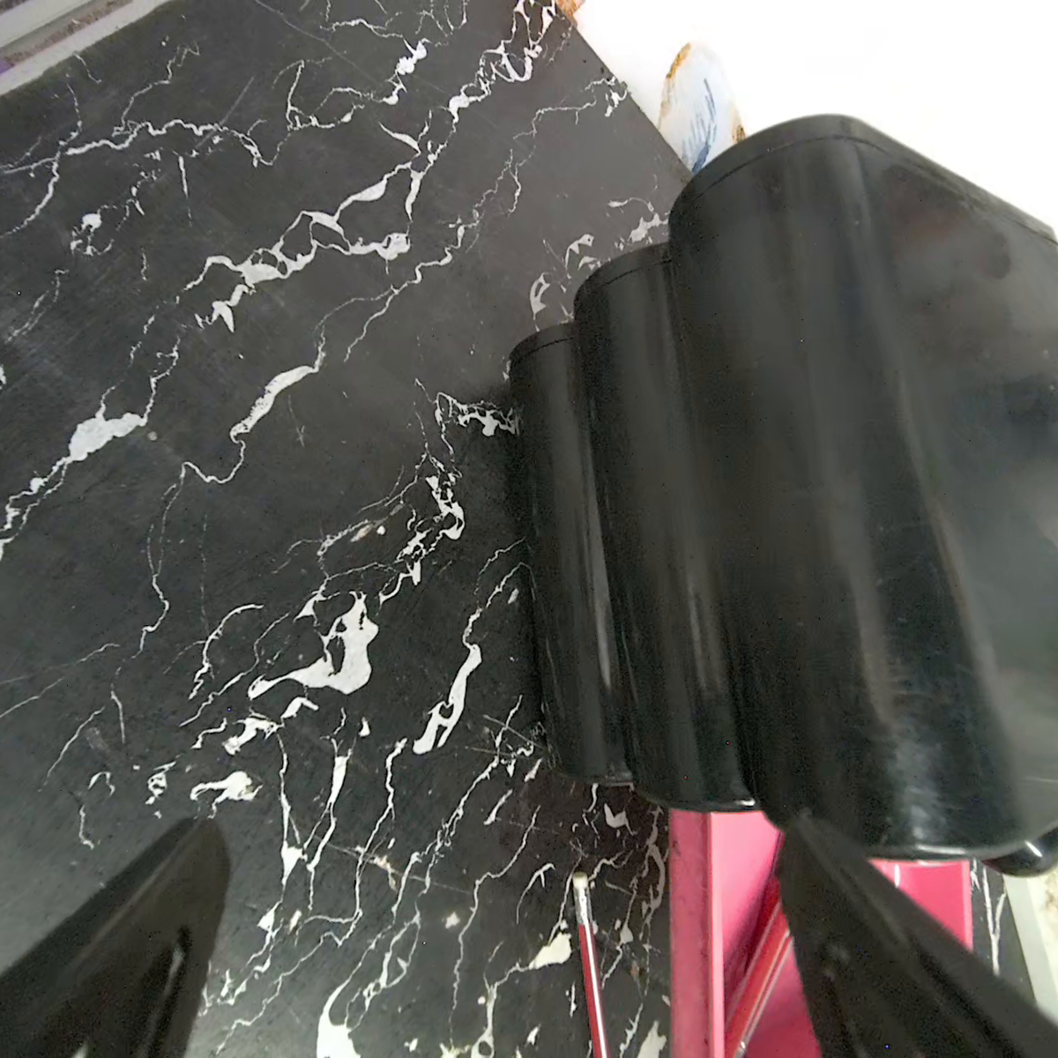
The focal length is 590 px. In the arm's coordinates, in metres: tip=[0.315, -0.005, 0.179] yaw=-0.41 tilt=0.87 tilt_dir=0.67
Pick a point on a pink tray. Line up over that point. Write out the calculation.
Pink tray: pixel (721, 846)
Where the gripper would land: (302, 761)
Error right in the picture: about 0.132 m
Error up in the picture: about -0.026 m
Picture right, in the arm's axes = (cos(yaw), sin(yaw)) = (cos(-0.41), sin(-0.41)) = (0.917, -0.399)
Picture up, in the arm's axes = (-sin(yaw), cos(yaw)) = (0.399, 0.917)
Move = error right * picture right + error up * picture up = 0.132 * (0.917, -0.399) + (-0.026) * (0.399, 0.917) = (0.111, -0.077) m
New position = tip + move = (0.315, -0.005) + (0.111, -0.077) = (0.426, -0.082) m
Length of the move = sqrt(0.111^2 + (-0.077)^2) = 0.135 m
Lined up already (within 0.02 m)? 0.135 >= 0.02, so no
